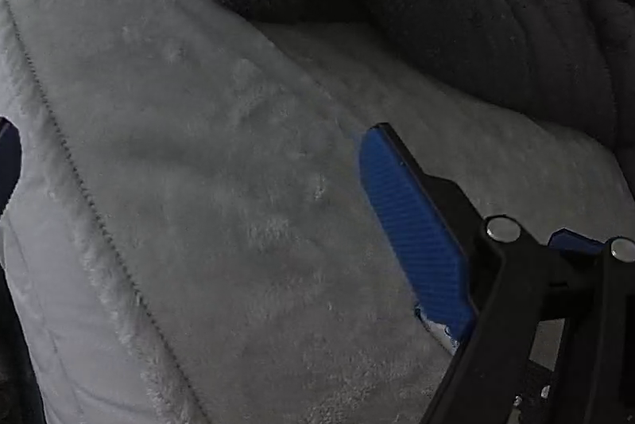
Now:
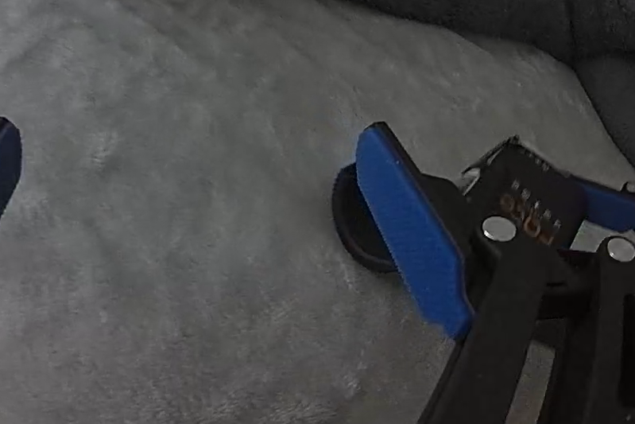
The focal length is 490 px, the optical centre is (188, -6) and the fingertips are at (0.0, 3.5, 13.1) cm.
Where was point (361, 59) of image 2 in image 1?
[467, 134]
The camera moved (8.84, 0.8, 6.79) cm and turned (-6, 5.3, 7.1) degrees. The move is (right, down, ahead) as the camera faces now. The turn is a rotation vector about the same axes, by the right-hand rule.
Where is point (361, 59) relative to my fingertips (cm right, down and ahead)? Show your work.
Same point in image 1: (467, 134)
Lens distortion: too large to triangulate
Depth ~ 27.3 cm
Right of the camera ~ 10.2 cm
Down from the camera ~ 3.8 cm
Offset = (right, down, depth) - fingertips = (10.2, 3.8, 27.3) - (0.0, 3.5, 13.1) = (10.2, 0.3, 14.2) cm
Between the fingers? no
